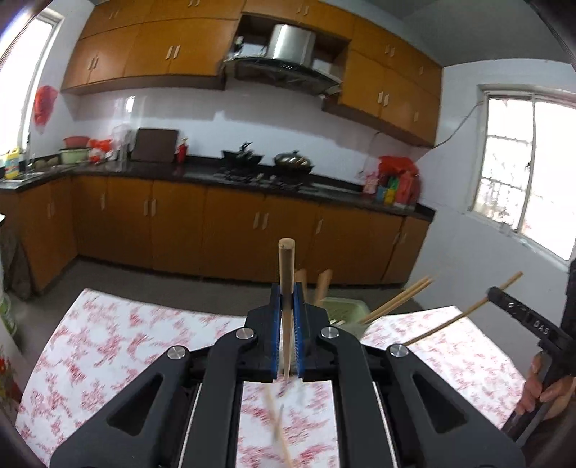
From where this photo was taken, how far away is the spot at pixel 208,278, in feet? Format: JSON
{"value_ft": 5.3}
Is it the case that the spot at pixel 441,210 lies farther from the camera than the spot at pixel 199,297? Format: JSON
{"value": true}
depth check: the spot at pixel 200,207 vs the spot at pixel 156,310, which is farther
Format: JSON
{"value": "spot at pixel 200,207"}
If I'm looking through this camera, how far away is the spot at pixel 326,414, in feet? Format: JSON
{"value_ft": 0.9}
